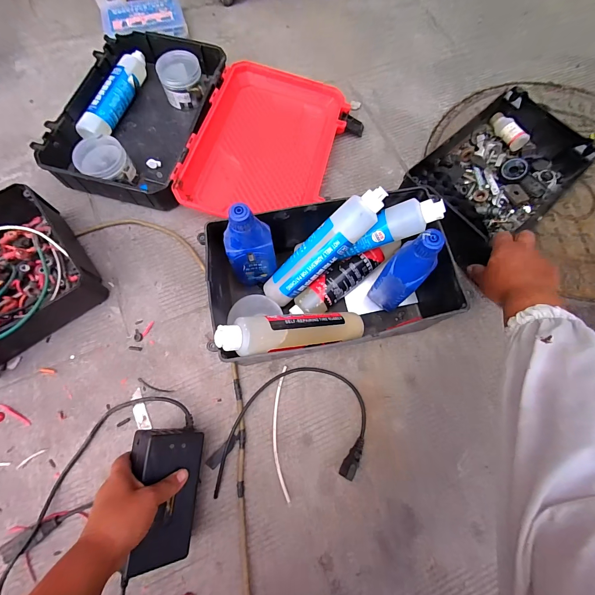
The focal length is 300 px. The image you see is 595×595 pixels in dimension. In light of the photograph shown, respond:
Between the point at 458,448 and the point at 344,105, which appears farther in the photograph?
the point at 344,105

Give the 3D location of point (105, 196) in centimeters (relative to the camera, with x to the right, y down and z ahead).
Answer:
(-36.7, -19.2, 58.1)

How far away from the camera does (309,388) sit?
1.596 ft

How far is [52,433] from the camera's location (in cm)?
45.5

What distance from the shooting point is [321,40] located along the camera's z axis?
0.749m

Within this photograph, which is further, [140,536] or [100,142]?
[100,142]

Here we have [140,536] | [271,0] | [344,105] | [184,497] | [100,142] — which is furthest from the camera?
[271,0]

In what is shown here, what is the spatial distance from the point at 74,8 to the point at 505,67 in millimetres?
1050

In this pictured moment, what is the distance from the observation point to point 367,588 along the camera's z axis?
1.348 ft

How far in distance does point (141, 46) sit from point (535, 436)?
0.916 meters

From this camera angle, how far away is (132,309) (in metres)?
0.512

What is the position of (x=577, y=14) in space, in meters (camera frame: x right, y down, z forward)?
(0.727, -0.736, 0.792)

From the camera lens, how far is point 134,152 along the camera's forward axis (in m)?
0.612

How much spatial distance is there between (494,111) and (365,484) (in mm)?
742

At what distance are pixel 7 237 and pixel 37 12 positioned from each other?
2.199 ft

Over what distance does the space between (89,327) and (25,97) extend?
56.2 centimetres

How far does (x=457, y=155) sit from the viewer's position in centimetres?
60.5

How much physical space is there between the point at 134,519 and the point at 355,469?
0.907 ft

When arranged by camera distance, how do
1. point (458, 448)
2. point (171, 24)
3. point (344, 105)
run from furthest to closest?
point (171, 24)
point (344, 105)
point (458, 448)

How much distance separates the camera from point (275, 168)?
0.607 meters

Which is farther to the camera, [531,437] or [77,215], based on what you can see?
[77,215]

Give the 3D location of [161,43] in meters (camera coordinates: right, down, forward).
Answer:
(-0.291, -0.545, 0.652)

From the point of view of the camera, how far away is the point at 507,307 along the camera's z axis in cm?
34.8
